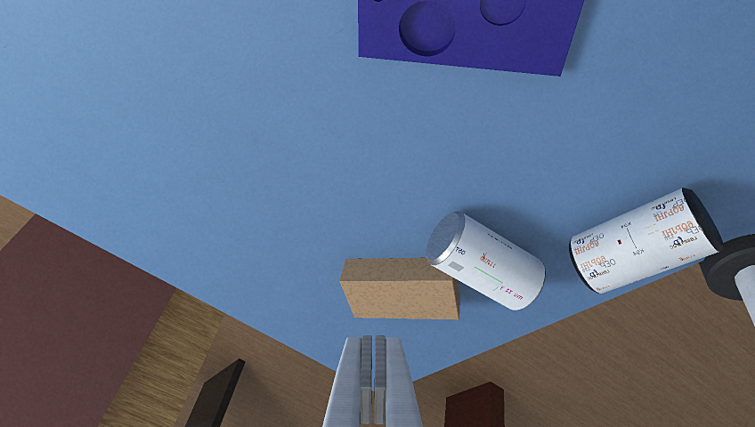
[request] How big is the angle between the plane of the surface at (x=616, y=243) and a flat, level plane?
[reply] 62°
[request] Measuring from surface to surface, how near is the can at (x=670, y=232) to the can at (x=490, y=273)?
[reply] 1.4 in
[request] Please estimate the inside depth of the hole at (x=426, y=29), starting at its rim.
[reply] 0.4 in
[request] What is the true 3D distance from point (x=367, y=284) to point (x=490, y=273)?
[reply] 6.3 in
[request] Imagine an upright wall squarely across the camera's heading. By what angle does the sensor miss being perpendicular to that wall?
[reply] 45°
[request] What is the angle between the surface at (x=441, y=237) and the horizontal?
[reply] 90°
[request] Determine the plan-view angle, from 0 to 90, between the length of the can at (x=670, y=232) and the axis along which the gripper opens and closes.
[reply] 47°
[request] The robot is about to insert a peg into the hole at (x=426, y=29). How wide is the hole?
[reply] 1.8 in
